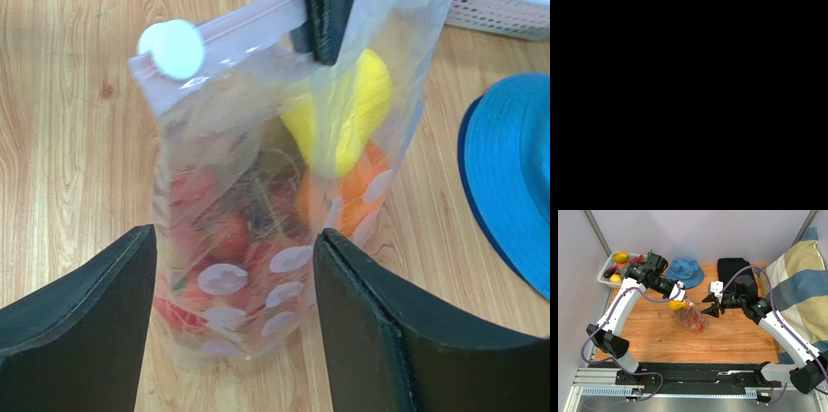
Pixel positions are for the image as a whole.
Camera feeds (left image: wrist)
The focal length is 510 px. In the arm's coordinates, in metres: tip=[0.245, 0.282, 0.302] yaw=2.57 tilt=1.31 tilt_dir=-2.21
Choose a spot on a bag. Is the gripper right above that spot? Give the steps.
Bag: pixel (256, 197)
Going straight down, the gripper lands at: (152, 346)
Error right in the picture ~ 0.018 m
Error up in the picture ~ 0.031 m
Picture right, in the arm's axes = (cos(yaw), sin(yaw)) = (cos(2.57), sin(2.57)) = (-0.841, 0.541)
Picture up, in the arm's axes = (-sin(yaw), cos(yaw)) = (-0.541, -0.841)
Move = error right * picture right + error up * picture up = 0.018 * (-0.841, 0.541) + 0.031 * (-0.541, -0.841) = (-0.032, -0.016) m
New position = tip + move = (0.245, 0.282) + (-0.032, -0.016) = (0.213, 0.266) m
Length of the move = sqrt((-0.032)**2 + (-0.016)**2) = 0.036 m
Lined up (within 0.02 m)? 0.036 >= 0.02, so no
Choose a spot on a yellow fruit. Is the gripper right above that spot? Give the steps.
Yellow fruit: pixel (341, 112)
Going straight down, the gripper lands at: (152, 346)
Error right in the picture ~ 0.048 m
Error up in the picture ~ 0.061 m
Picture right, in the arm's axes = (cos(yaw), sin(yaw)) = (cos(2.57), sin(2.57)) = (-0.841, 0.541)
Picture up, in the arm's axes = (-sin(yaw), cos(yaw)) = (-0.541, -0.841)
Move = error right * picture right + error up * picture up = 0.048 * (-0.841, 0.541) + 0.061 * (-0.541, -0.841) = (-0.073, -0.025) m
New position = tip + move = (0.245, 0.282) + (-0.073, -0.025) = (0.172, 0.257) m
Length of the move = sqrt((-0.073)**2 + (-0.025)**2) = 0.077 m
Lined up (within 0.02 m)? 0.077 >= 0.02, so no
